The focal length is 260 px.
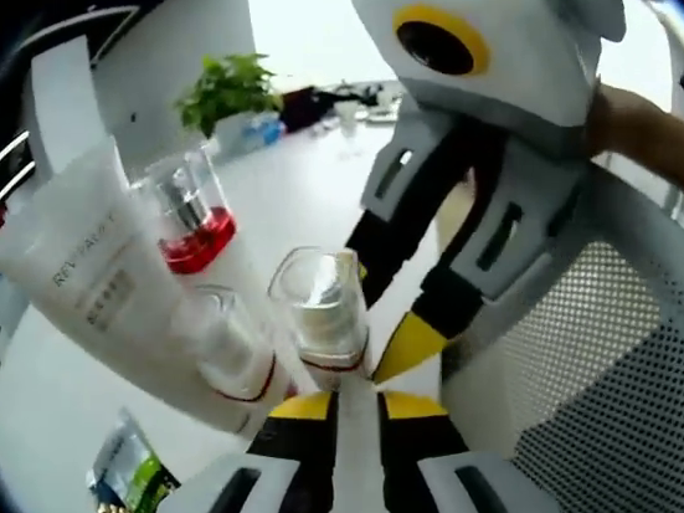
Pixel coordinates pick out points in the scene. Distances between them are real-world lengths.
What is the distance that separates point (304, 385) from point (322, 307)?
0.122m

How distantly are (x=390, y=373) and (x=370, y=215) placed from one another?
0.071 metres

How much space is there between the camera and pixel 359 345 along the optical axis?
0.316ft

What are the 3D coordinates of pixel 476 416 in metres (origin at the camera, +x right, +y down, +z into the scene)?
(0.093, 0.109, 0.140)

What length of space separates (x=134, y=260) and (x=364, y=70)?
2118 mm

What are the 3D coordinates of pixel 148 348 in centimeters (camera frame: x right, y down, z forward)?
(-7.1, 3.1, 7.2)

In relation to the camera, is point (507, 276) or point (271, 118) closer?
point (507, 276)

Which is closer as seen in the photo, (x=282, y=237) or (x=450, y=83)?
(x=450, y=83)

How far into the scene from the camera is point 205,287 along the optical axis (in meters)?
0.094

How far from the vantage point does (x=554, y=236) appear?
0.068m

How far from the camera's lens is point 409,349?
0.101 metres

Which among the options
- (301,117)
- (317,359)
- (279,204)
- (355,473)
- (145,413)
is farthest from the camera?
(301,117)

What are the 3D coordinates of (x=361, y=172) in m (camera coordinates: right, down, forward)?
(0.035, -0.154, 0.461)

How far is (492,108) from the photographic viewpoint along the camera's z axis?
6.6 cm

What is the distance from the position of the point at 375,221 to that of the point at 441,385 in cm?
13.2

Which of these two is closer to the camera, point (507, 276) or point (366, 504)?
point (507, 276)

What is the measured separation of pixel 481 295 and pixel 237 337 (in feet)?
0.287

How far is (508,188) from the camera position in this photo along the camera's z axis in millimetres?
77

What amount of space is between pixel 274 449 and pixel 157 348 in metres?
0.056

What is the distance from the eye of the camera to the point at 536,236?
0.228 ft

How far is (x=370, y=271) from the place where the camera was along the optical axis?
11.9cm

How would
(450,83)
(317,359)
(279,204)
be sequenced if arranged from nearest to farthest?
(450,83), (317,359), (279,204)

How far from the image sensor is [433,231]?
293mm
